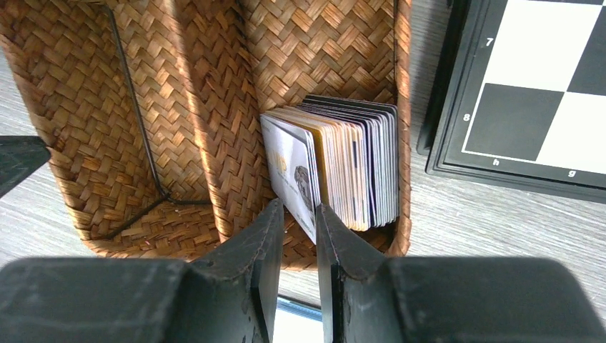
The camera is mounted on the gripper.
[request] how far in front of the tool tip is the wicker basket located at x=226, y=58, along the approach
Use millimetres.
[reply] Ignoring sideways offset, the wicker basket located at x=226, y=58 is ahead of the fingertips along the gripper's pointing direction by 77 mm.
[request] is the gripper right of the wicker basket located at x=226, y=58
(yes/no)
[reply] yes
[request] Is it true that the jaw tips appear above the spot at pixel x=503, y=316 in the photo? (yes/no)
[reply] Yes.
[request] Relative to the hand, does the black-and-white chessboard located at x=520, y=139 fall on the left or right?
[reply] For alignment with the black-and-white chessboard located at x=520, y=139, the direction of travel is right.
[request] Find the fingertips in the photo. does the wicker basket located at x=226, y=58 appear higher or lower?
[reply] The wicker basket located at x=226, y=58 is higher in the photo.
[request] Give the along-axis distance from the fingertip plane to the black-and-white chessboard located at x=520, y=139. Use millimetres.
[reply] The remaining forward travel before the fingers are even with the black-and-white chessboard located at x=520, y=139 is 29 mm.
